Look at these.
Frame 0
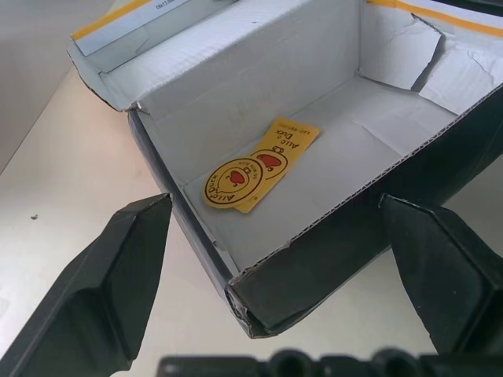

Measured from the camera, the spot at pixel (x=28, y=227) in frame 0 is 201 millimeters away.
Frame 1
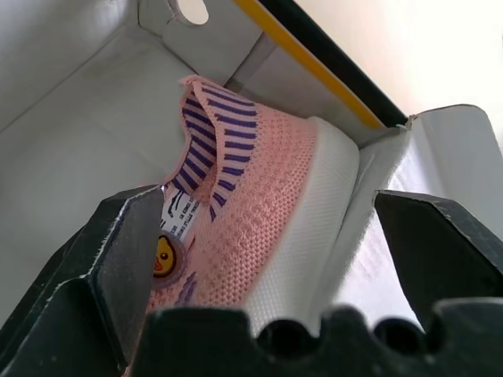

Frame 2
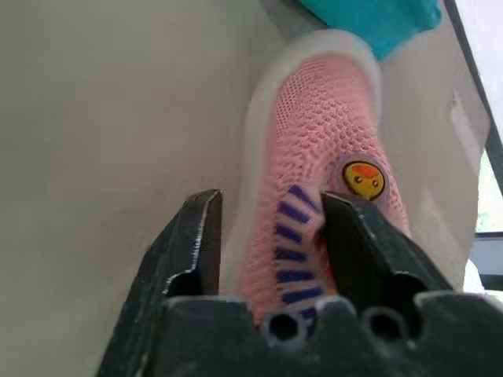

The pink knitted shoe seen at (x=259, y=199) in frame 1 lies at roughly 119 millimeters from the camera.
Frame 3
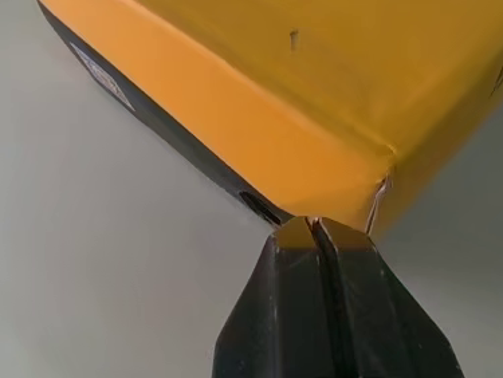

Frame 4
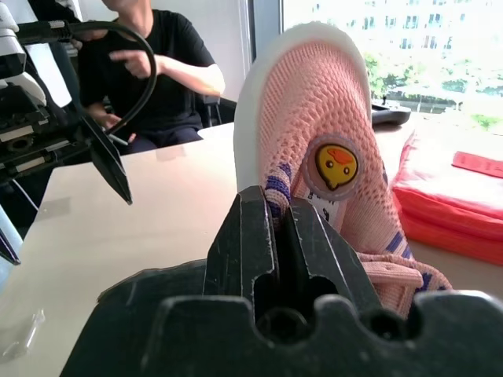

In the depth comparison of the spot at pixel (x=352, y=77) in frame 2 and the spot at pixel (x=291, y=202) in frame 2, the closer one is the spot at pixel (x=291, y=202) in frame 2.
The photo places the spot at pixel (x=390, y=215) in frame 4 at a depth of 126 millimeters.
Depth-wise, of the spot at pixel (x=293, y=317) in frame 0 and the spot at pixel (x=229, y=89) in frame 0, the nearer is the spot at pixel (x=293, y=317) in frame 0.
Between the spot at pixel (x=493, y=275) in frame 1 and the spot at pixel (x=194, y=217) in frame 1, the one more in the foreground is the spot at pixel (x=493, y=275) in frame 1.
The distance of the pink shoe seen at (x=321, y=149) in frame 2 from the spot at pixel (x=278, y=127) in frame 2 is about 19 millimeters.
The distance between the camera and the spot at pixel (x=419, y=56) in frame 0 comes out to 204 millimeters.
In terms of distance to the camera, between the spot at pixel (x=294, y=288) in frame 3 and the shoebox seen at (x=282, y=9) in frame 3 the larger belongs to the shoebox seen at (x=282, y=9) in frame 3.
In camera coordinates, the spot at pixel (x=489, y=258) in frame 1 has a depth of 63 millimeters.
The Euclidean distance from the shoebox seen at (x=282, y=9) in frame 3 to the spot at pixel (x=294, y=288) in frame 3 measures 72 millimeters.
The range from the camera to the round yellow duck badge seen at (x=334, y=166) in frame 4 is 125 millimeters.
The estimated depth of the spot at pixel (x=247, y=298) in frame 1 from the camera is 103 millimeters.
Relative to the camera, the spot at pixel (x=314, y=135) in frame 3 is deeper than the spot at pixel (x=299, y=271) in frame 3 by 32 millimeters.
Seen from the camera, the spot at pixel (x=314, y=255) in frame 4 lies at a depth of 66 millimeters.
